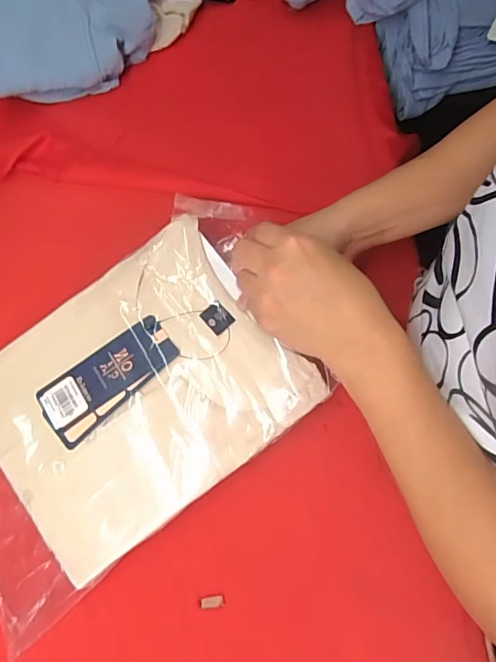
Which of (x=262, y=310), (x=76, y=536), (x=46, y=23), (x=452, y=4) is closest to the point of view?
(x=262, y=310)

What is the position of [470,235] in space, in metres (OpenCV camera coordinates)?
(0.138, -0.059, 0.283)

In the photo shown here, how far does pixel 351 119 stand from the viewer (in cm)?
52.3

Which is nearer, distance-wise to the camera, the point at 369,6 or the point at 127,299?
the point at 127,299

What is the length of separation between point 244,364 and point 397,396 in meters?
0.139

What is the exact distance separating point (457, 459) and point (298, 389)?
135mm

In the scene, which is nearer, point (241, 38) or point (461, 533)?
point (461, 533)

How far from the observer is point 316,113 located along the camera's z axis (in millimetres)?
528

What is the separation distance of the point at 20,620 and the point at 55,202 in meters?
0.395

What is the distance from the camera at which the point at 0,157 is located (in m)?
0.514

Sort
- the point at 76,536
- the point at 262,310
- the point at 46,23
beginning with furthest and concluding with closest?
1. the point at 46,23
2. the point at 76,536
3. the point at 262,310

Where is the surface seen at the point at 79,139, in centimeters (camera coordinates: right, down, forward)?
(-18.4, -21.1, 51.3)

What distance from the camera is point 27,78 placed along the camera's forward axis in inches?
20.18

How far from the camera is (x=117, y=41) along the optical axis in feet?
1.694

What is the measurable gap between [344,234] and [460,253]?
11.1 cm

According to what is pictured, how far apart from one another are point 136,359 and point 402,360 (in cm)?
22.0

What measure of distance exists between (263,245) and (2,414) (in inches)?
10.50

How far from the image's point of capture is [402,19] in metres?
0.567

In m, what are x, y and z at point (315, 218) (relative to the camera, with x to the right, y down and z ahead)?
(0.058, -0.095, 0.387)

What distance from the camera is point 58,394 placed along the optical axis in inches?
15.71

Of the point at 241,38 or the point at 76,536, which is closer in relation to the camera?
the point at 76,536

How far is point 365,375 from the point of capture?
30.1cm

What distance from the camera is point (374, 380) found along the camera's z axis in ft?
0.980
